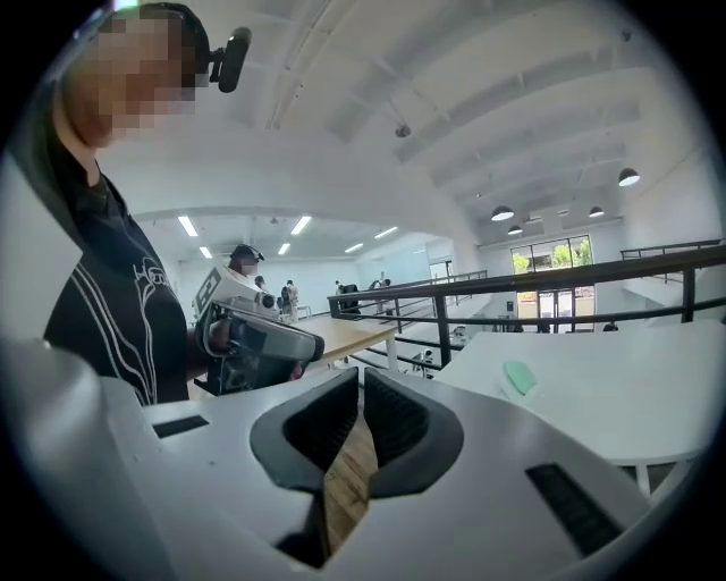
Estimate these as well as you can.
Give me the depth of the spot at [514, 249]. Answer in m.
5.340 meters
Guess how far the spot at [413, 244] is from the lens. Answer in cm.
601.4 centimeters
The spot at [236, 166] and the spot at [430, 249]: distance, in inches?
233.2 inches
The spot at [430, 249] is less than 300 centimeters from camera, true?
Nope
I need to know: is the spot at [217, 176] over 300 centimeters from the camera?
Nope
